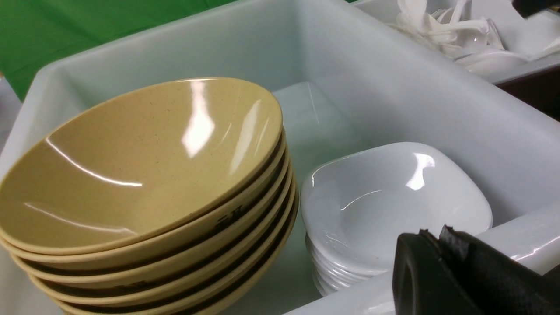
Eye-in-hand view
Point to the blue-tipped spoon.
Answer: no blue-tipped spoon in this image
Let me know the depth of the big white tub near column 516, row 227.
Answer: approx. 8.3 inches
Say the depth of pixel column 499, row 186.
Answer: approx. 12.0 inches
